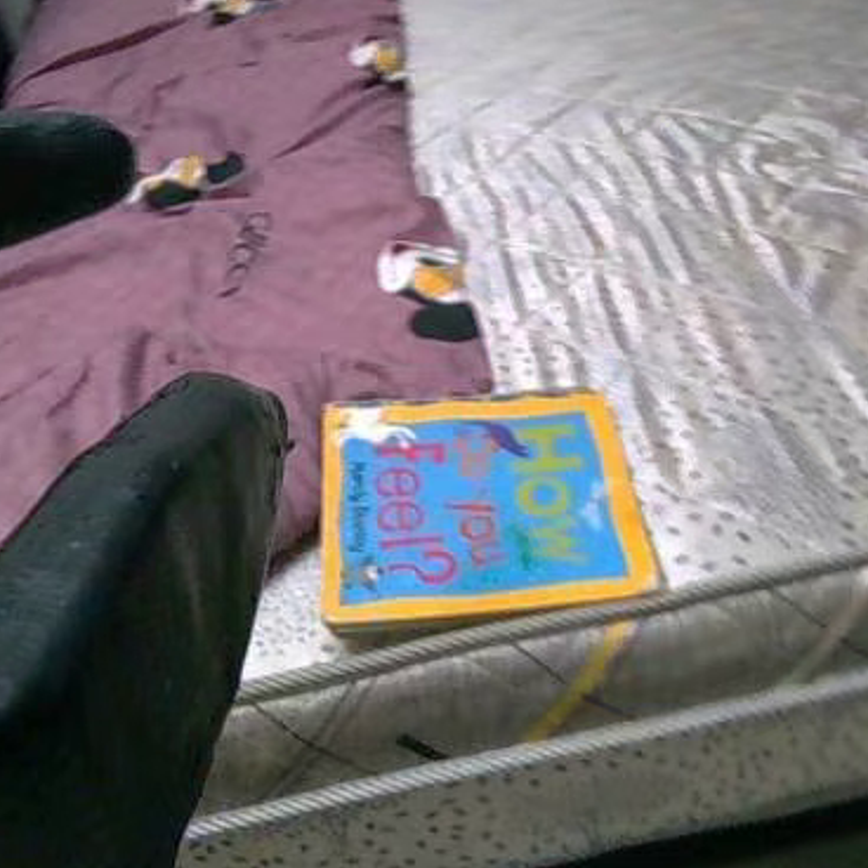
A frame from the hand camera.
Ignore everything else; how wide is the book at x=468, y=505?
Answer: ~0.185m
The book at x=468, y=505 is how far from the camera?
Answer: ~0.567m
